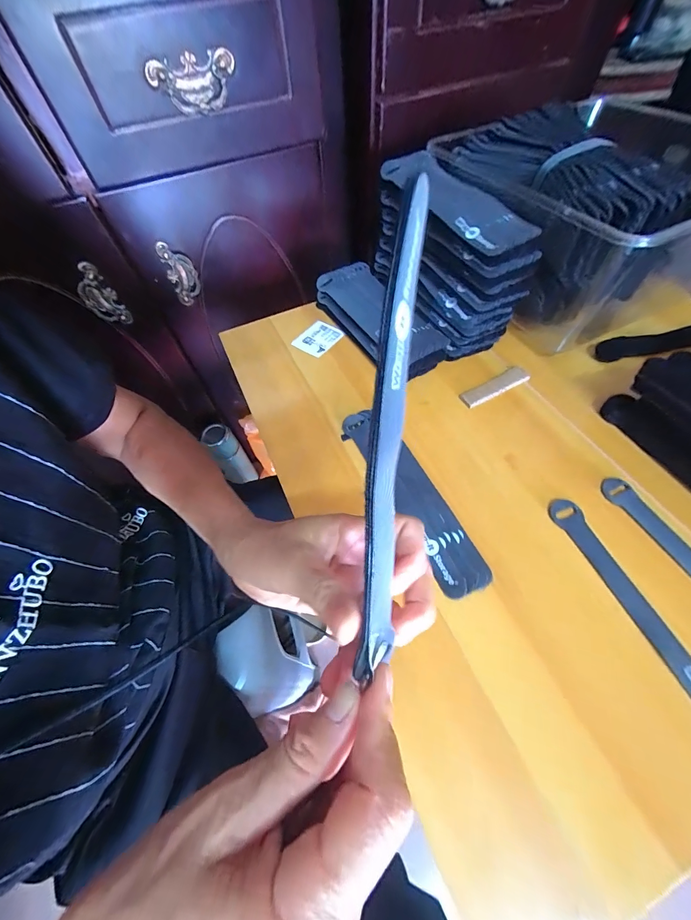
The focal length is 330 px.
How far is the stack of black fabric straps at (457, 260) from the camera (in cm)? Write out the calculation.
Edges: (380, 178), (531, 284)
Physical size ≈ 22.3 cm
Size in pixels = √((531 − 380)² + (284 − 178)²) = 184 px
Depth = focal length × physical size ÷ size in pixels = 330 × 22.3 ÷ 184 = 40.0 cm
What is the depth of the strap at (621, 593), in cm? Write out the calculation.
Edges: (554, 500), (690, 675)
Physical size ≈ 16.8 cm
Size in pixels = √((690 − 554)² + (675 − 500)²) = 222 px
Depth = focal length × physical size ÷ size in pixels = 330 × 16.8 ÷ 222 = 25.0 cm
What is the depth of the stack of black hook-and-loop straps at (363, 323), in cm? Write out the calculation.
Edges: (327, 273), (431, 369)
Physical size ≈ 18.1 cm
Size in pixels = √((431 − 327)² + (369 − 273)²) = 142 px
Depth = focal length × physical size ÷ size in pixels = 330 × 18.1 ÷ 142 = 42.1 cm
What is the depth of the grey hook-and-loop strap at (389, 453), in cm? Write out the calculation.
Edges: (408, 184), (370, 681)
Physical size ≈ 19.9 cm
Size in pixels = √((408 − 370)² + (681 − 184)²) = 498 px
Depth = focal length × physical size ÷ size in pixels = 330 × 19.9 ÷ 498 = 13.2 cm
